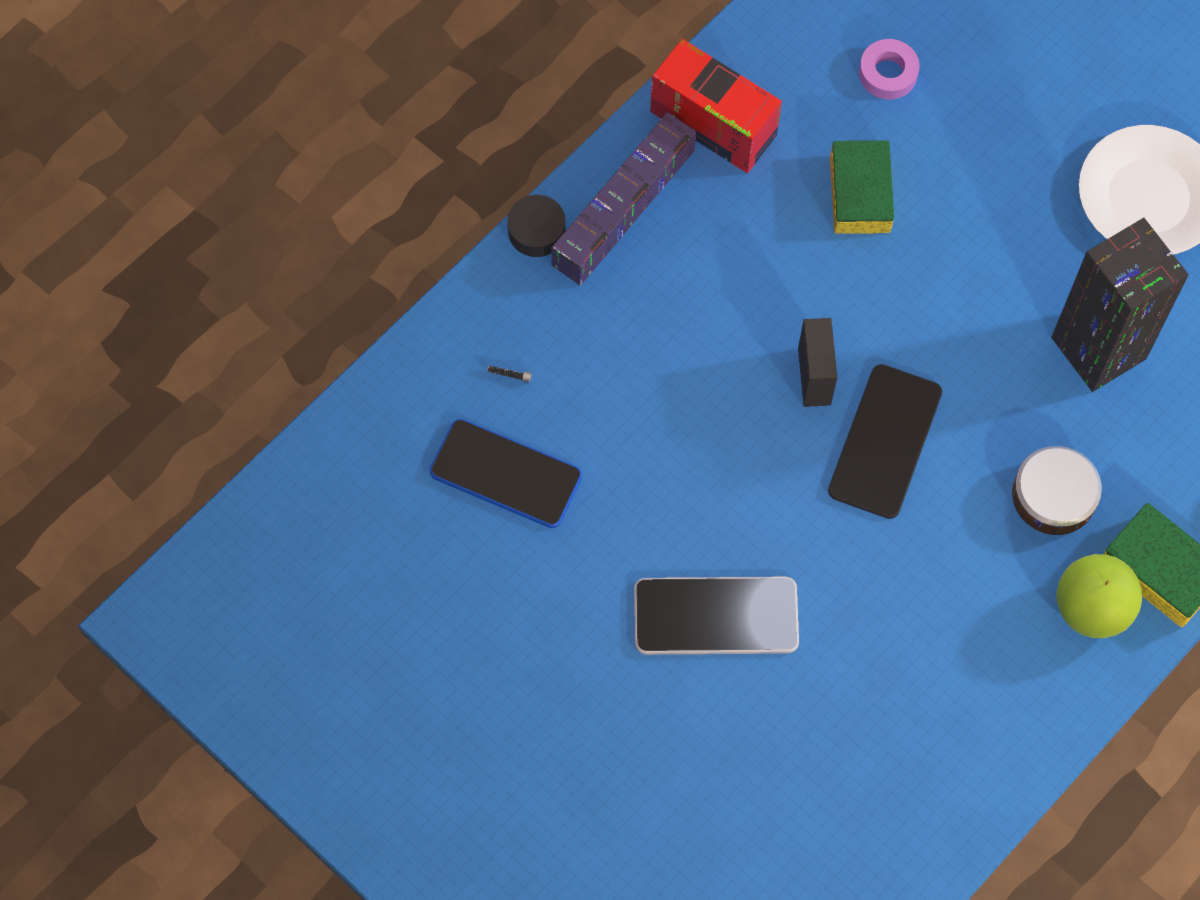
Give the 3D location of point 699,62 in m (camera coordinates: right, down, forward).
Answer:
(0.103, -0.400, 2.841)

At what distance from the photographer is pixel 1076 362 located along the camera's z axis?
109.99 inches

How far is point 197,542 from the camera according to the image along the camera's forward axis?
107.59 inches

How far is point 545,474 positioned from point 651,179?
1.085 feet

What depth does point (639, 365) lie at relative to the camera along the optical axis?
2805 millimetres

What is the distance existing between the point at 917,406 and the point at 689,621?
1.072 feet

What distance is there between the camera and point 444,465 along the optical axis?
2756mm

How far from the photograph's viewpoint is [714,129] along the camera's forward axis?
2846mm

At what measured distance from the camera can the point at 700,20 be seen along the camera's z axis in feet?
12.023

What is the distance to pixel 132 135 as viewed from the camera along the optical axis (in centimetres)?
359.6

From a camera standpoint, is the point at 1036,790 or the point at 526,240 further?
the point at 526,240

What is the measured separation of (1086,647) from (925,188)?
1.703 feet

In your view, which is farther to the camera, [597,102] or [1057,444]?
[597,102]

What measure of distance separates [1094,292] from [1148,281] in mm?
63

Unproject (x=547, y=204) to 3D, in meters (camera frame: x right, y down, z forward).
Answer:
(-0.054, -0.254, 2.842)

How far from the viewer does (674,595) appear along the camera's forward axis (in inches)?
106.65

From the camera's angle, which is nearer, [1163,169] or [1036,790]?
[1036,790]
